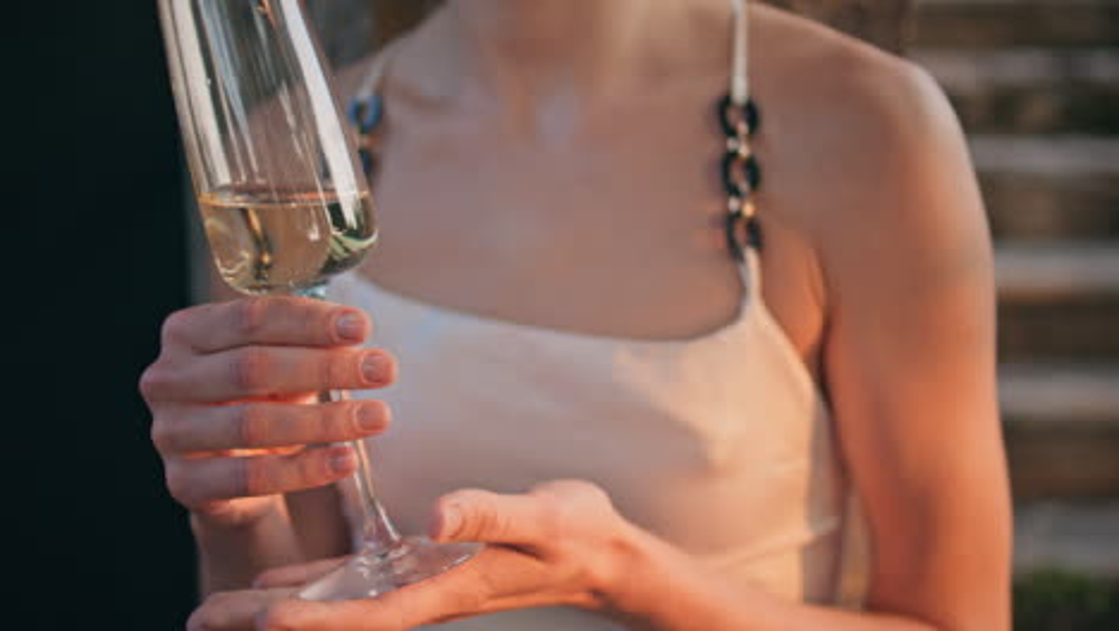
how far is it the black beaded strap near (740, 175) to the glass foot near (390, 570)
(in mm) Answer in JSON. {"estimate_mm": 270}
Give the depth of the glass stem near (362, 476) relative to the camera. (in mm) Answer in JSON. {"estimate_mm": 618}
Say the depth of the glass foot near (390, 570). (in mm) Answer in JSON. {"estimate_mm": 616}
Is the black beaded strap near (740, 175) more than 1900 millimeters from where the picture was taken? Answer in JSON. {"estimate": false}
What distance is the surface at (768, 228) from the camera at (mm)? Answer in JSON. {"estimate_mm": 775}
